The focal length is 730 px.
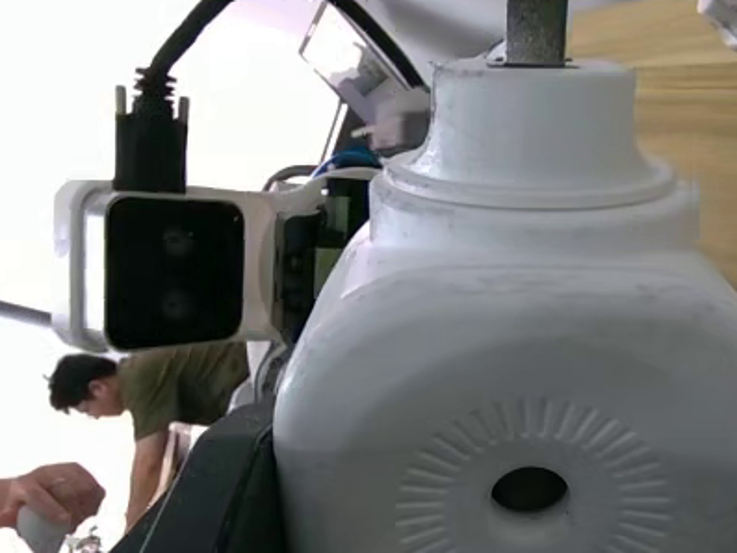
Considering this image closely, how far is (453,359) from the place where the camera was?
0.229 feet

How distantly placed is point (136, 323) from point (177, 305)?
0.01 m

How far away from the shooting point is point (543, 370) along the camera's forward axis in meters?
0.07

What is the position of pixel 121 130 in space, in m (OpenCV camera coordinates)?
(-0.065, -0.038, 0.204)

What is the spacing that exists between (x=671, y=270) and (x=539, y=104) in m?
0.02

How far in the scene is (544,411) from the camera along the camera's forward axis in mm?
71

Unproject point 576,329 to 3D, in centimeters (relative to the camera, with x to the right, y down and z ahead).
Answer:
(2.0, 0.5, 6.8)

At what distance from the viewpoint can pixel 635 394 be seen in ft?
0.23

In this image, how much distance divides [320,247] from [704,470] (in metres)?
0.14

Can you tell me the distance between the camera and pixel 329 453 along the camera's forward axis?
0.07m

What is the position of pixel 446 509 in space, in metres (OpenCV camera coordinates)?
(0.008, 0.025, 0.076)

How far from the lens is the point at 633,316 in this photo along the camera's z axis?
67 millimetres

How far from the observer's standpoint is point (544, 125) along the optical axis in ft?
0.24

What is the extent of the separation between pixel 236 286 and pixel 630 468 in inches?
6.08

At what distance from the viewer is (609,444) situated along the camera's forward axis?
0.07 m

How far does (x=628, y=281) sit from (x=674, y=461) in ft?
0.06

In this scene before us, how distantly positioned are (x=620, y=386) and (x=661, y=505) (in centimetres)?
1.5

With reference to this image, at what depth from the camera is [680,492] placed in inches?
2.78
